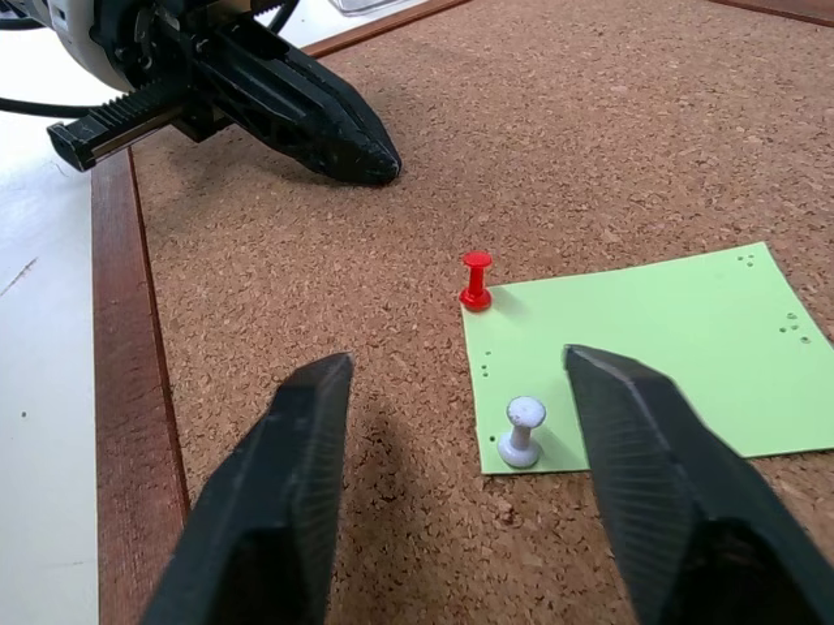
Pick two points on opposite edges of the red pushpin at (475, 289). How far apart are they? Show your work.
Physical size ≈ 1.5 cm
Edge pixels: (475, 251), (475, 311)
Size in pixels = 311 − 251 = 60 px
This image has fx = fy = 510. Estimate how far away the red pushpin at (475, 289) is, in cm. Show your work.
Depth = focal length × physical size / size in pixels = 510 × 1.5 / 60 = 12.8 cm
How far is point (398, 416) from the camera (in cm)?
11.0
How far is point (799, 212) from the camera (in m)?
0.127
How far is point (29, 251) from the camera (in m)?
0.202
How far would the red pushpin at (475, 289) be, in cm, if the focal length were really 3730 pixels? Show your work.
Depth = focal length × physical size / size in pixels = 3730 × 1.5 / 60 = 93.2 cm
